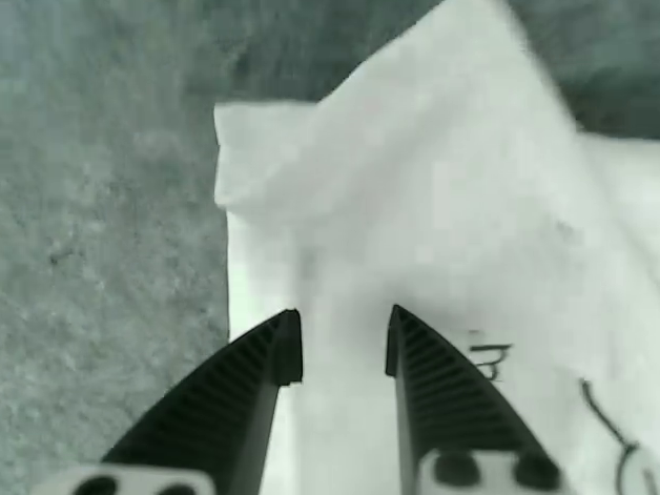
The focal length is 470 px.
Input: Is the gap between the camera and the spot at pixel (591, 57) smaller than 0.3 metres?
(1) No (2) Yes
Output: 2
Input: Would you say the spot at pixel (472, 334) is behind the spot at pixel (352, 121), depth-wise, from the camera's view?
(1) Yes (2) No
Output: 1
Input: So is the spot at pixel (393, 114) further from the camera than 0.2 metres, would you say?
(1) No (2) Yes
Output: 1
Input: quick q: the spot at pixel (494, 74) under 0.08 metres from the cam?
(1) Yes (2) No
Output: 2
